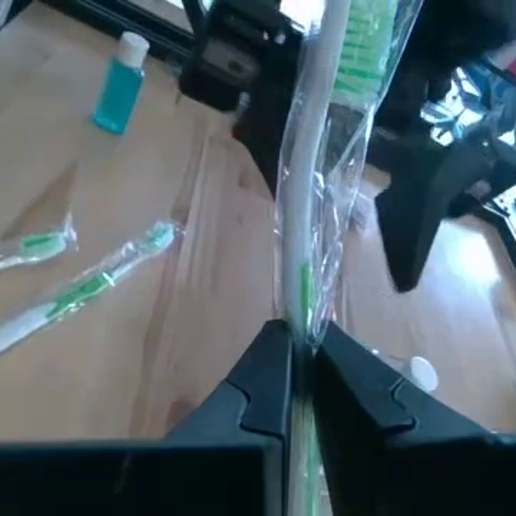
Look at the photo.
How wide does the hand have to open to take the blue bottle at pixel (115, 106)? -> 3.1 centimetres
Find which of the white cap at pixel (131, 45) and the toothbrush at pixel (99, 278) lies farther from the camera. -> the white cap
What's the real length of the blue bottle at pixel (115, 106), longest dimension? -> 9.0 centimetres
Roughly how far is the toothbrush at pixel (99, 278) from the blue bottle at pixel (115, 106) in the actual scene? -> 18.2 centimetres
